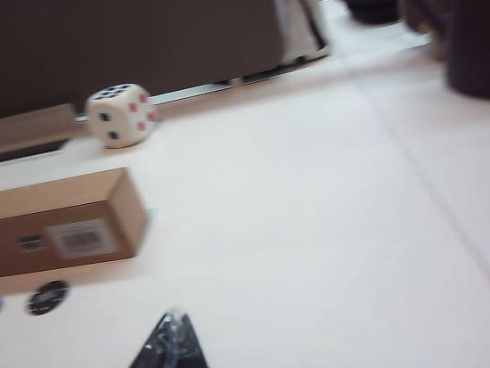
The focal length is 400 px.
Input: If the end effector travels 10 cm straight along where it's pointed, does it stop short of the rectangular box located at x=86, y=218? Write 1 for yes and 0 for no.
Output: 1
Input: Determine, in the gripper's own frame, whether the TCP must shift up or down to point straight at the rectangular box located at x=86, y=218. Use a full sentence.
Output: For pointing at the rectangular box located at x=86, y=218, the required vertical shift in the gripper's own frame is down.
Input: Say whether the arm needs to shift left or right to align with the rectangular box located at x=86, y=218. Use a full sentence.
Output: In this image, the rectangular box located at x=86, y=218 sits on the gripper's left.
